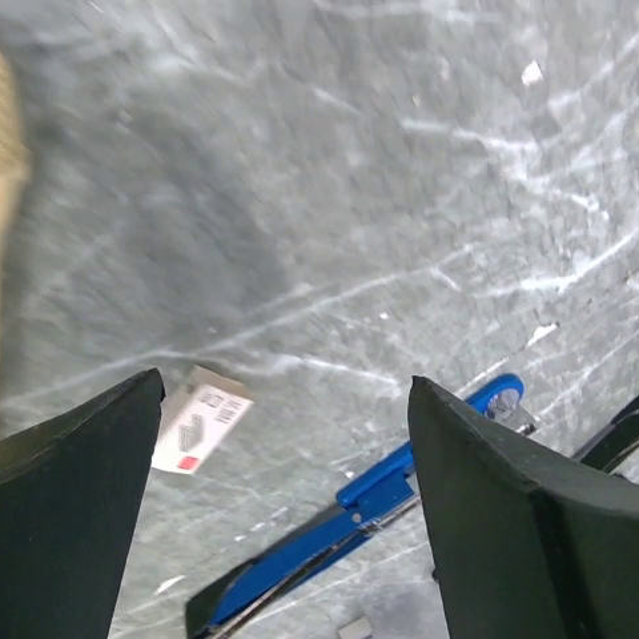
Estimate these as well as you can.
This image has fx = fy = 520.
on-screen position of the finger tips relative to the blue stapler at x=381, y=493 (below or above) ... Above
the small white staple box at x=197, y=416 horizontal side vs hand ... Left
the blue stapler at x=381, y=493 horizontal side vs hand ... Right
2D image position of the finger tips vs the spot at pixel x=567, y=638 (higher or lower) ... Higher
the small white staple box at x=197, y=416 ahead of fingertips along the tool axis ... 4.3cm
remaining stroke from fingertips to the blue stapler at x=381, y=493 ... 5.5cm
